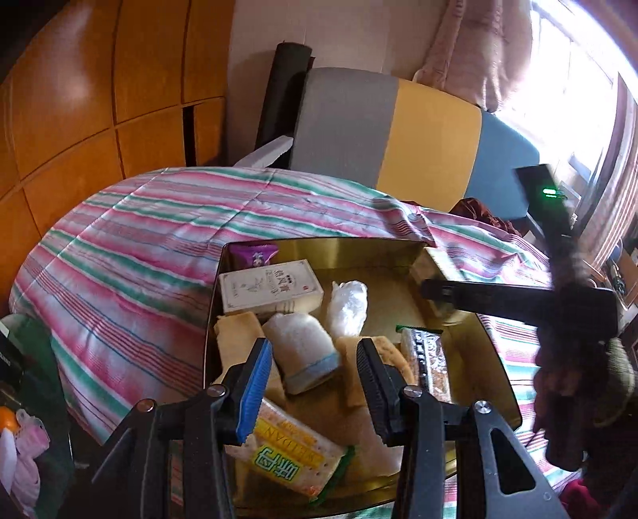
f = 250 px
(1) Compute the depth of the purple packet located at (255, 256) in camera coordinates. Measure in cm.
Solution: 28cm
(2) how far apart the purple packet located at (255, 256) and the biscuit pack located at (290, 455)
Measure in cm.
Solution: 21cm
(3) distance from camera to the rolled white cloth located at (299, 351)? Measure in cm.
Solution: 21cm
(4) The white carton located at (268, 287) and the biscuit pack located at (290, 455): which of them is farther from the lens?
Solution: the white carton
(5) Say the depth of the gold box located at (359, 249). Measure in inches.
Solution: 13in
